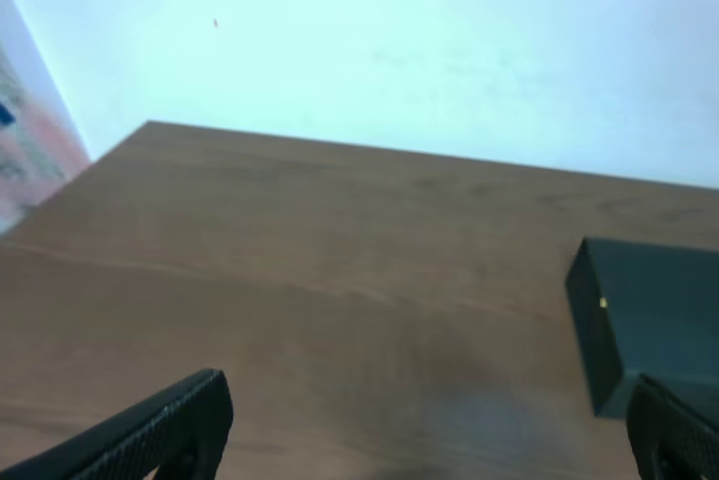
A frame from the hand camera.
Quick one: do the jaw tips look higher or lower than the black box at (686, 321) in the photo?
Lower

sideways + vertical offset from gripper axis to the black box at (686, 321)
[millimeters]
Right: 252 mm / down: 183 mm

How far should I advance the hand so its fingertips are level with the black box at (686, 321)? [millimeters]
Approx. 271 mm

